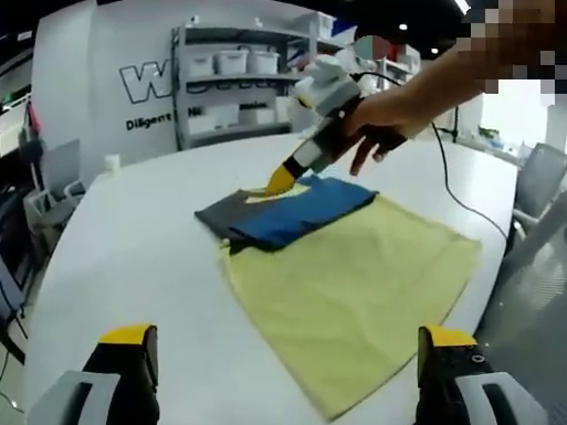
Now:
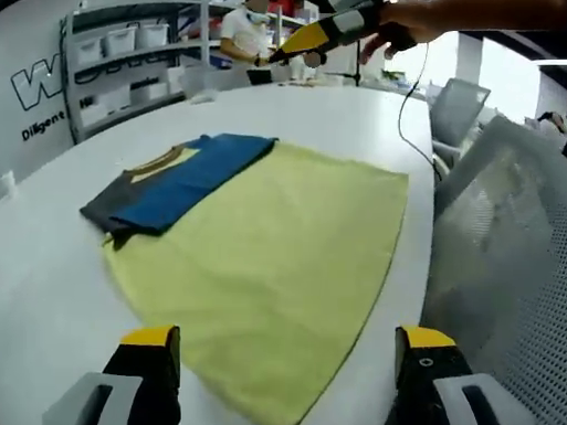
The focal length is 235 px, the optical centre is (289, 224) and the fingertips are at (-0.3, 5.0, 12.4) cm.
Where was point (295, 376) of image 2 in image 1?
[355, 377]
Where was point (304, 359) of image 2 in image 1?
[365, 366]
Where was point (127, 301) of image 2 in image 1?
[238, 299]
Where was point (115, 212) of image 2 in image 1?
[234, 224]
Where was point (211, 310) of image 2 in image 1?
[305, 319]
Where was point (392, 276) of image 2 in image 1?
[448, 322]
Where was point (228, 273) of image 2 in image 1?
[323, 294]
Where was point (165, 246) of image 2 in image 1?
[274, 262]
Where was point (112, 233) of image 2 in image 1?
[229, 240]
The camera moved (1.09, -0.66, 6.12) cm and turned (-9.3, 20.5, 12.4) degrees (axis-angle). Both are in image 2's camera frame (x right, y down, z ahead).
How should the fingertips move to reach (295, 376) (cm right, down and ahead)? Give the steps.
In image 1: (355, 377)
Lens distortion: large, but it has little effect on this depth
With the camera's turn undone = (355, 377) rotated by (9.3, -20.5, -12.4) degrees = (291, 315)
Disparity in y = 315 - 376 = -61 px
Pixels from centre = 315 - 224 = 91 px
Depth = (focal length × move down - pixels from centre × move ahead) / disparity = (235 × (-0.66) - 91 × 6.12) / (-61) = (-155.1 - 556.92) / (-61) = -712.02 / (-61) = 11.7 cm
Right of the camera ≈ 0.3 cm
Down from the camera ≈ 9.0 cm
From the fingertips = (right, down, depth) - fingertips = (0.3, 9.0, 11.7) - (-0.3, 5.0, 12.4) = (0.6, 4.0, -0.7) cm
Between the fingers? no
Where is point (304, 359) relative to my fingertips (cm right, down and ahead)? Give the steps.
In image 1: (365, 366)
Lens distortion: too large to triangulate
Depth ≈ 13.5 cm
Right of the camera ≈ 1.0 cm
Down from the camera ≈ 8.8 cm
From the fingertips = (right, down, depth) - fingertips = (1.0, 8.8, 13.5) - (-0.3, 5.0, 12.4) = (1.3, 3.8, 1.1) cm
Between the fingers? no
